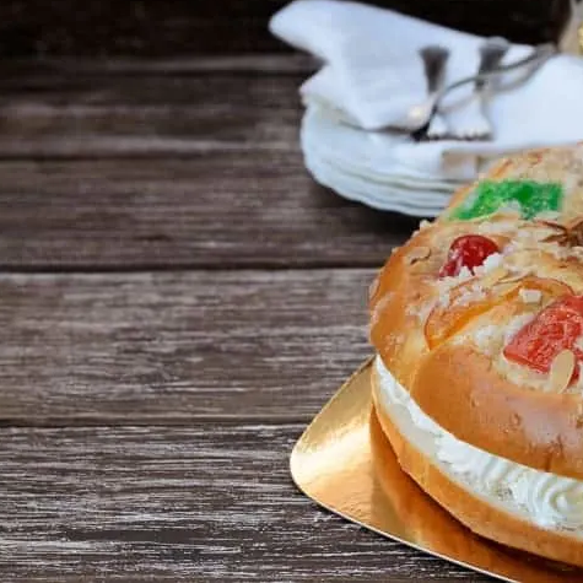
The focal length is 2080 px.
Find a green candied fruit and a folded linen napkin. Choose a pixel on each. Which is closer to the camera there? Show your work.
Green candied fruit: at (509, 198), depth: about 92.9 cm
Folded linen napkin: at (519, 112), depth: about 114.7 cm
Compare the depths: 92.9 < 114.7
Closer to the camera: green candied fruit
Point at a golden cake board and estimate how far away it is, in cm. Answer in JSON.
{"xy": [390, 495], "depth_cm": 85.4}
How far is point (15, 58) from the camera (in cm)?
141.7
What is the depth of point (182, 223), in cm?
114.5
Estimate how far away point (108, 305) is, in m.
1.050
